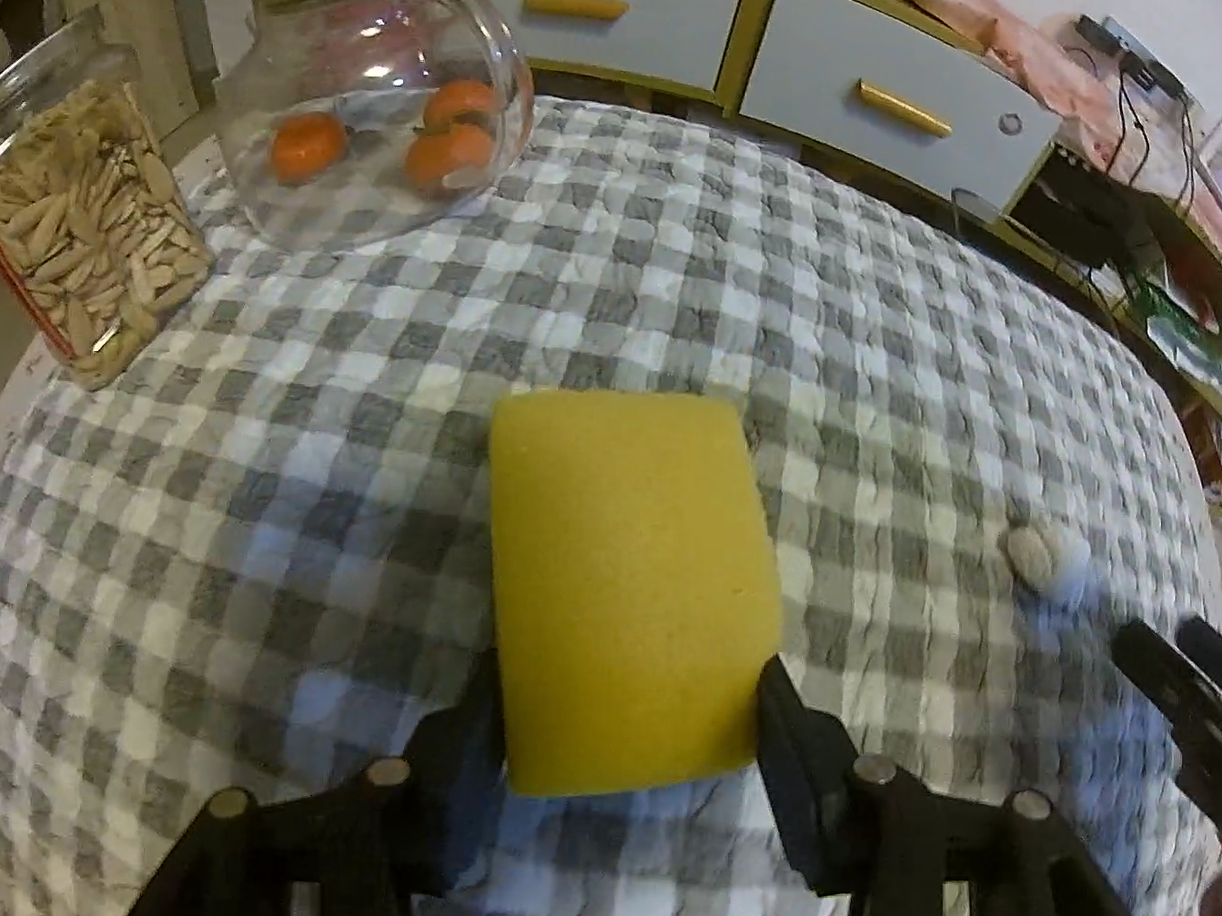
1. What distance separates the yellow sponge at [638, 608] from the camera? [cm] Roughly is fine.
It's roughly 11 centimeters from the lens.
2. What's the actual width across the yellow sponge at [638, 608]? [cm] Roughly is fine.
Looks like 6 centimeters.
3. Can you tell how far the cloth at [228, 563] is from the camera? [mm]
Its depth is about 134 millimeters.
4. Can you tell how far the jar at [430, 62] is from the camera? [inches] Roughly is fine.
It's roughly 6 inches from the lens.
